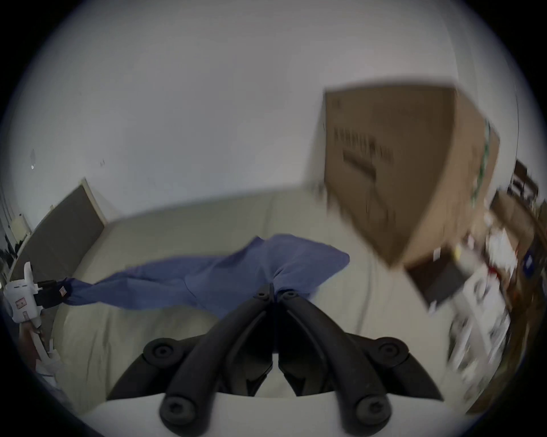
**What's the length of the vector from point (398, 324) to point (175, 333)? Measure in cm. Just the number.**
51.3

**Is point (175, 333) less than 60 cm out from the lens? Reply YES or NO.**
YES

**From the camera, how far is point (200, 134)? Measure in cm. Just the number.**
60.8

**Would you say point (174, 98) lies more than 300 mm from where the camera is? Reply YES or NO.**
YES

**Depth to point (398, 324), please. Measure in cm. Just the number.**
23.8

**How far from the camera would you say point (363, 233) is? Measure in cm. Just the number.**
49.1

